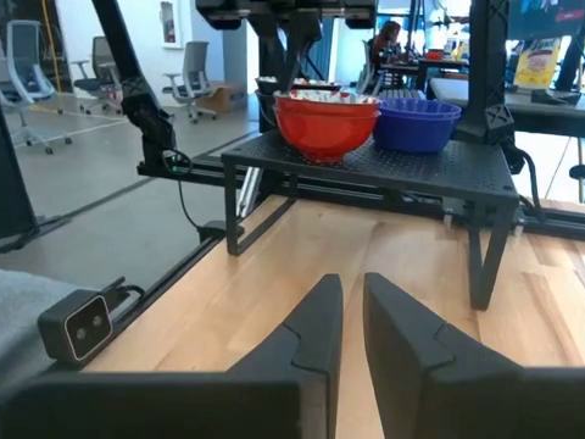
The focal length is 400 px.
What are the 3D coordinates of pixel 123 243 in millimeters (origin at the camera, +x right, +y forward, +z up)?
(-951, 2310, -135)

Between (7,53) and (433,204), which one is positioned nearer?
(433,204)

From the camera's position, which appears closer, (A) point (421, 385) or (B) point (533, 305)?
(A) point (421, 385)

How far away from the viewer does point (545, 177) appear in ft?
4.069

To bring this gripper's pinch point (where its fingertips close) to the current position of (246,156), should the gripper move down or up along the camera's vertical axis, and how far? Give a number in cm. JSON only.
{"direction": "up", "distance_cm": 9.0}

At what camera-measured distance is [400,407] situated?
2.98 inches

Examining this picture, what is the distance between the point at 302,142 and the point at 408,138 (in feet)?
0.457

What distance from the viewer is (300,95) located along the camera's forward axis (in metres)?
0.459

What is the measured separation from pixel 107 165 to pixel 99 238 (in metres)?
1.424

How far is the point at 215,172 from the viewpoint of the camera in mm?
778

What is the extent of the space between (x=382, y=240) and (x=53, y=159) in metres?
3.891

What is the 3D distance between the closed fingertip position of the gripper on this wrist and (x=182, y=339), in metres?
0.314

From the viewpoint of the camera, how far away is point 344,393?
32.4 cm

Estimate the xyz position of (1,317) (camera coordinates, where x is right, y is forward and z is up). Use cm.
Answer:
(-40.8, 58.0, -13.8)

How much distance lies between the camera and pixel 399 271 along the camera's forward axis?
0.495 metres

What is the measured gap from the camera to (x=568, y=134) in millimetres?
877

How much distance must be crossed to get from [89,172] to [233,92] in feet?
7.873

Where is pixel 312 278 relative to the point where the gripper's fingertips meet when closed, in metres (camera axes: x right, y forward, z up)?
(0.008, 0.370, -0.052)

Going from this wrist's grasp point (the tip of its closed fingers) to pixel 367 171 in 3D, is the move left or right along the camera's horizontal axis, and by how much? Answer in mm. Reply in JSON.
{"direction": "right", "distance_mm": 64}

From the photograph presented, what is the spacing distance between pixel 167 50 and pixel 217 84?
70.6 centimetres

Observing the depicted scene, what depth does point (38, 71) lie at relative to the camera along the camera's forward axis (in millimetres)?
3663

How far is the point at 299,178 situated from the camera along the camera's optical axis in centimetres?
72.4

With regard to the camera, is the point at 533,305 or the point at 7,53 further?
the point at 7,53

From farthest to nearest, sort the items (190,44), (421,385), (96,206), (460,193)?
(190,44) → (96,206) → (460,193) → (421,385)

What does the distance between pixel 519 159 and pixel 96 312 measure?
1.913ft

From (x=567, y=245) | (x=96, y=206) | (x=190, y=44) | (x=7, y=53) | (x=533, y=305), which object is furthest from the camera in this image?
(x=190, y=44)

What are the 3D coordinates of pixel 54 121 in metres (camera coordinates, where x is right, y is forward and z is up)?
(-2.610, 4.520, 1.079)
